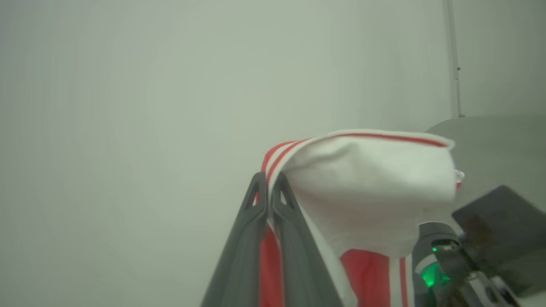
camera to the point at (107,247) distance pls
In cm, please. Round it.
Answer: 48 cm
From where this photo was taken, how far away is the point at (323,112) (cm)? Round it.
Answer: 72 cm
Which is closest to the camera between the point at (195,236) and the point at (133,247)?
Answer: the point at (133,247)
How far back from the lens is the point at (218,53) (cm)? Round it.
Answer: 56 cm
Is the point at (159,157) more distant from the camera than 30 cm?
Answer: yes
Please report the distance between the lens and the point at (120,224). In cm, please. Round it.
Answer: 49 cm
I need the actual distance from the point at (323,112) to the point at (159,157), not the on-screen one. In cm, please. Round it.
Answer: 53 cm
